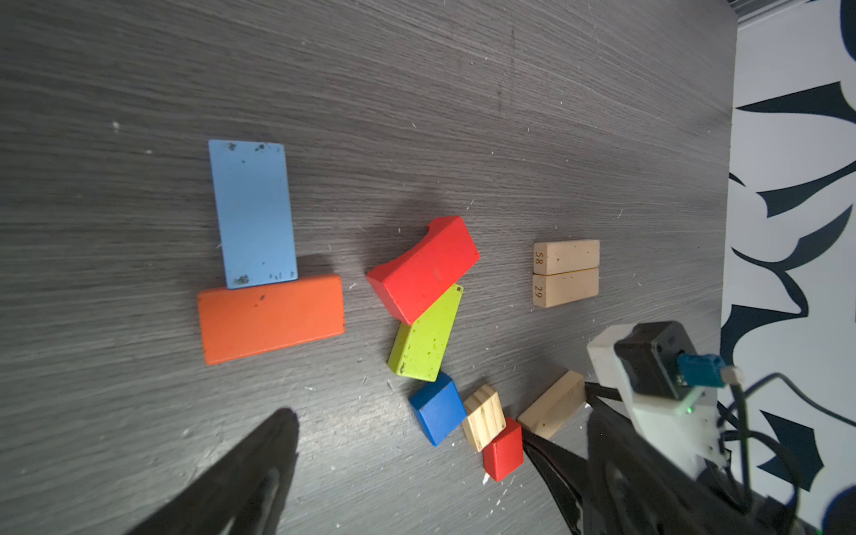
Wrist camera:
Query: Rotate the picture 270 degrees clockwise. Does the orange plank at (265, 318) end up above or below the lime green plank at (414, 361)?
Result: below
Query: To line the red block at (408, 281) up vertically with the orange plank at (265, 318) in the picture, must the red block at (408, 281) slide to the right?
Result: no
